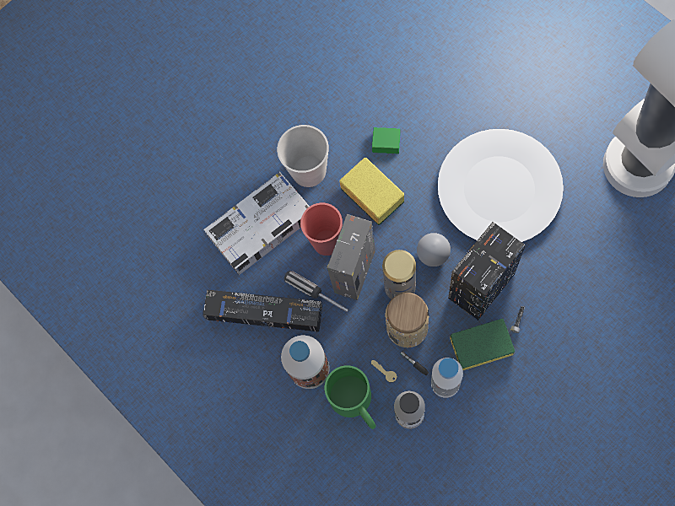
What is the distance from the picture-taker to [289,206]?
5.445ft

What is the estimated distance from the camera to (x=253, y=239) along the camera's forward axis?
1.647 meters

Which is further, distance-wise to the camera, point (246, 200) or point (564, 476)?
point (246, 200)

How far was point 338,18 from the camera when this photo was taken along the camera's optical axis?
71.06 inches

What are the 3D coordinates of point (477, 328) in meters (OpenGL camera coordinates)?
(0.231, -0.124, -1.586)

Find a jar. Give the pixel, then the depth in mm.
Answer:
(407, 320), 1508 mm

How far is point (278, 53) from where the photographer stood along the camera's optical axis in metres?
1.793

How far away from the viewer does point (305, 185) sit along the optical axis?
169.6 centimetres

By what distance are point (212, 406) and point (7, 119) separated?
26.51 inches

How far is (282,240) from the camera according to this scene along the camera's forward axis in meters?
1.677

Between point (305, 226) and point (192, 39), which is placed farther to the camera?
point (192, 39)

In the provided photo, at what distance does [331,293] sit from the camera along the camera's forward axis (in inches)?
64.92

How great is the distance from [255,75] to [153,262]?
0.396 m

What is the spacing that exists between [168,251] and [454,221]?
50.1 centimetres

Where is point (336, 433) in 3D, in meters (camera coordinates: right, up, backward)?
(-0.002, -0.296, -1.578)

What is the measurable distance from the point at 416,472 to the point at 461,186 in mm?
494

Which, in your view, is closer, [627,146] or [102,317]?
[627,146]

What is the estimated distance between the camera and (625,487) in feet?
4.987

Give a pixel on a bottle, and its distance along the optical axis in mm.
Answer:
(409, 409), 1454 mm
